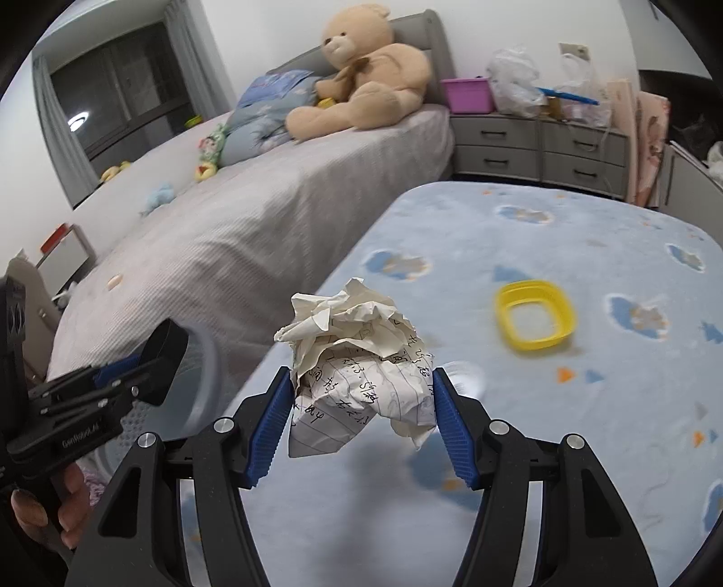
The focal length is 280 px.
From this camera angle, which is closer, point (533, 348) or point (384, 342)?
point (384, 342)

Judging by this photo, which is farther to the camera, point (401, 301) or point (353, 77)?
point (353, 77)

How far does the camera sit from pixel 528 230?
315 mm

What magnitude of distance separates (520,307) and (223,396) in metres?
0.313

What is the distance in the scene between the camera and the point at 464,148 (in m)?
1.184

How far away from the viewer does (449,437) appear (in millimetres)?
84

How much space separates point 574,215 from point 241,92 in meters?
2.356

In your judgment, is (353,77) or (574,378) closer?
(574,378)

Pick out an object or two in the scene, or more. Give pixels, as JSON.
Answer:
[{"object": "yellow oval lid ring", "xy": [533, 316]}]

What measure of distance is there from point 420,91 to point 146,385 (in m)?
1.452

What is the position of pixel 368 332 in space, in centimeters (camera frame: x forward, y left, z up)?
(11.3, -0.2, -1.2)

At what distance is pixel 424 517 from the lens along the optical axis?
136mm

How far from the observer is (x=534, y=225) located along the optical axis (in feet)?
1.043

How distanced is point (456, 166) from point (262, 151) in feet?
3.394

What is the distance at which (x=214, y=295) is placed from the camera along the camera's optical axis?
46.7 cm

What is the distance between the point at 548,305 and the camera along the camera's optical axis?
22.3 centimetres

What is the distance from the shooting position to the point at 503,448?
0.061 meters

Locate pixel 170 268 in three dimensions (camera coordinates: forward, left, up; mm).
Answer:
(415, 349, 62)
